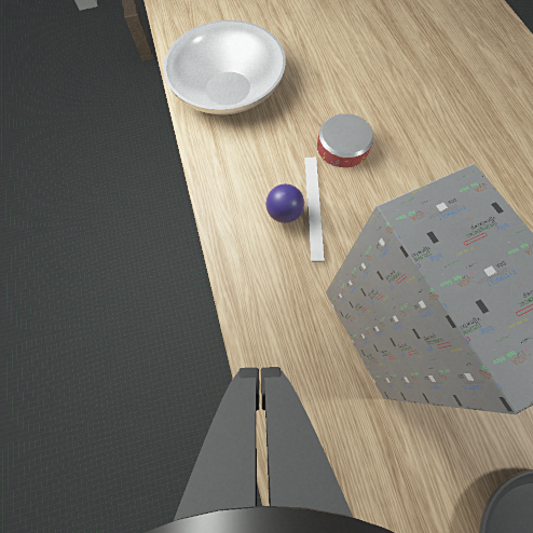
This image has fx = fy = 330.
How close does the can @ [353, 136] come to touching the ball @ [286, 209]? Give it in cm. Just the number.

8.5

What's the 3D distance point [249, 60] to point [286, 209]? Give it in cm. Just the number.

33.1

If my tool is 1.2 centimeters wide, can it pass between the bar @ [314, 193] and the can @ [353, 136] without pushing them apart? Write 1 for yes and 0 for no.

0

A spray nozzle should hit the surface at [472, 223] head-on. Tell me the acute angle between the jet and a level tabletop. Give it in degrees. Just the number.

90

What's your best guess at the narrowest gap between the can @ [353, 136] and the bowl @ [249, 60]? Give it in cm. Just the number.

9.5

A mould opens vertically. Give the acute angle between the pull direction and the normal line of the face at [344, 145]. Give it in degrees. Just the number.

0

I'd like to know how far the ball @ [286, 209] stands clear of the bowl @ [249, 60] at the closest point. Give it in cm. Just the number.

14.4

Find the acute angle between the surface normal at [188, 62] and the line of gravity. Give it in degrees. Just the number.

40

